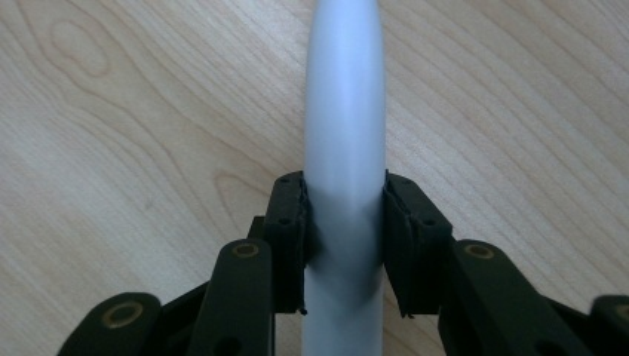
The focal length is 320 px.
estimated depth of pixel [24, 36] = 11.4 centimetres
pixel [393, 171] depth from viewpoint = 11.2 centimetres
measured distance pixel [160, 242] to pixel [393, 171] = 8.7 centimetres
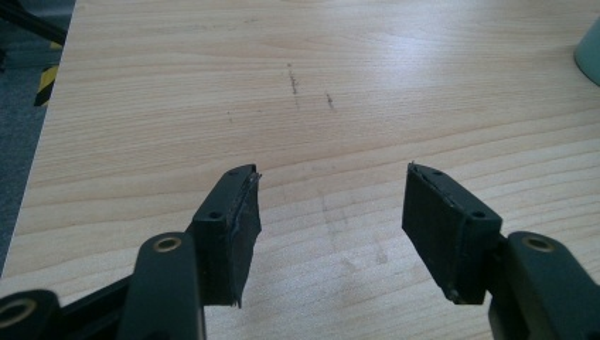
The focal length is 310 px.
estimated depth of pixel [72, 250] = 14.5 centimetres
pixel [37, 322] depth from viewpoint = 5.0 centimetres
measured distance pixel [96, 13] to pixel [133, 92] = 9.6 centimetres
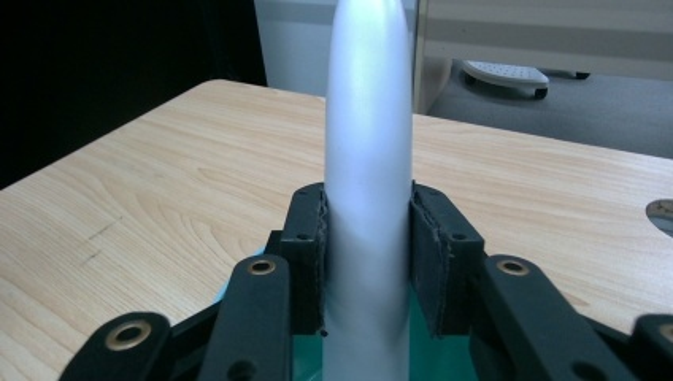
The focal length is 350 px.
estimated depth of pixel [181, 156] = 36.4 centimetres
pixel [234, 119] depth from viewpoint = 41.9 centimetres
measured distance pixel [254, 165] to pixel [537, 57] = 110.5 centimetres
